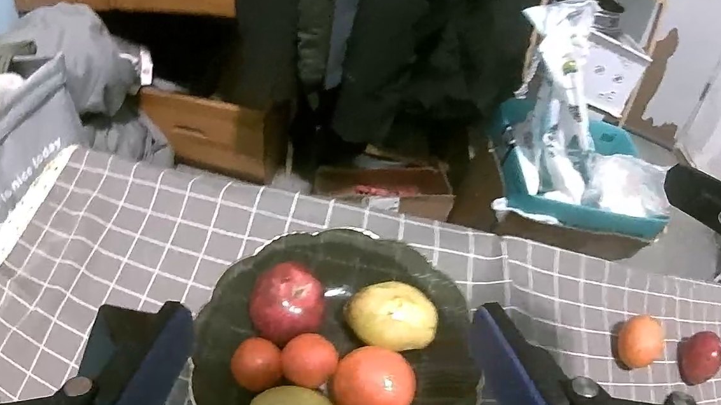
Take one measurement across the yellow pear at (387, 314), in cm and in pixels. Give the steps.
Real span: about 8.0 cm
Edge pixels: (347, 305), (437, 325)
Span in the image = sqrt((437 - 347)^2 + (325 - 305)^2) = 92 px
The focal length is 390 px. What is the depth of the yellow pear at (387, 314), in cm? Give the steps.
Depth = focal length * real span / span in the image = 390 * 8.0 / 92 = 33.9 cm
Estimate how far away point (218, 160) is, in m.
0.924
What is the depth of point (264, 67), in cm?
61.5
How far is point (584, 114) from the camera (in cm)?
54.8
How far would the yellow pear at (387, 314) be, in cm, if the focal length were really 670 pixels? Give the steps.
Depth = focal length * real span / span in the image = 670 * 8.0 / 92 = 58.3 cm
